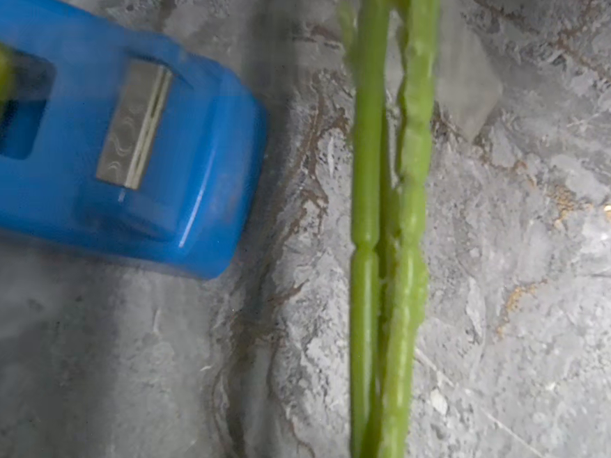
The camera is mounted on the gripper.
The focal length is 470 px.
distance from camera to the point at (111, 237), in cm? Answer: 11.1 centimetres
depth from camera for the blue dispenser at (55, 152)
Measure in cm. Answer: 11.2 centimetres
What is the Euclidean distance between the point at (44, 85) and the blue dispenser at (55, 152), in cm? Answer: 1.5 centimetres
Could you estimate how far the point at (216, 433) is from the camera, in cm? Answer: 12.7 centimetres
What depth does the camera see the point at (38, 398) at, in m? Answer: 0.139 metres
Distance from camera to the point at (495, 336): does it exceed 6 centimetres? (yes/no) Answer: Yes
